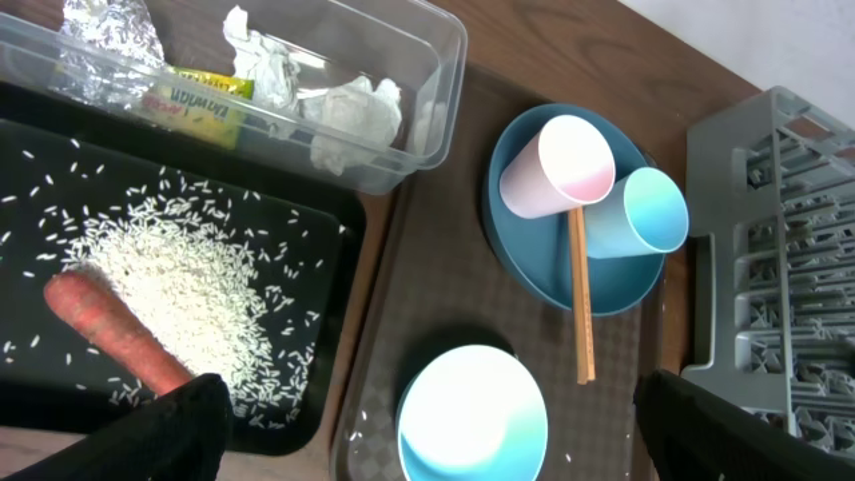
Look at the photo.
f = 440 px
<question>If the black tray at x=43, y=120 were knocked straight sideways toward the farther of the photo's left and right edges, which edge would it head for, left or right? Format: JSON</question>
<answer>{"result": "right"}</answer>
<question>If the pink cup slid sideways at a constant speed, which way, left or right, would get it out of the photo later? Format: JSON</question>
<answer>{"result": "left"}</answer>
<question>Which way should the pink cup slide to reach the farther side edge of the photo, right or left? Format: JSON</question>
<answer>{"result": "left"}</answer>
